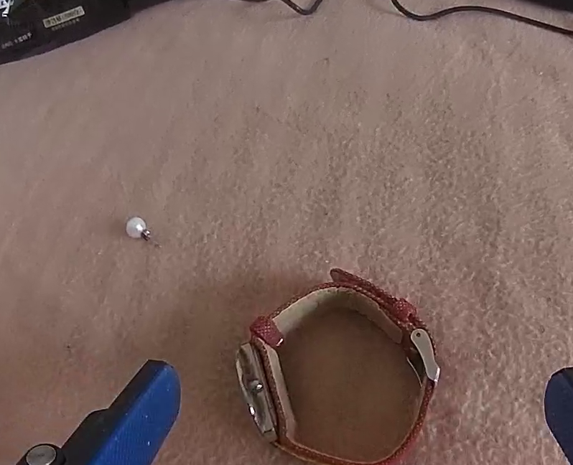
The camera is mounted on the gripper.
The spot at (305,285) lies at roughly six inches from the camera.
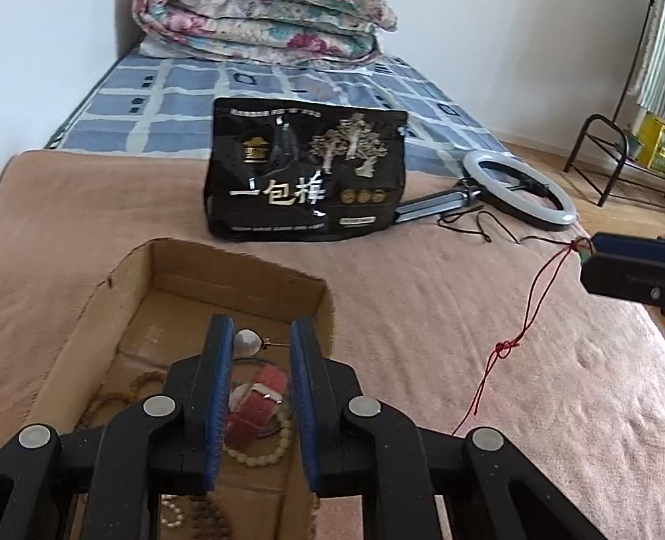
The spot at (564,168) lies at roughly seventy-six inches from the camera.
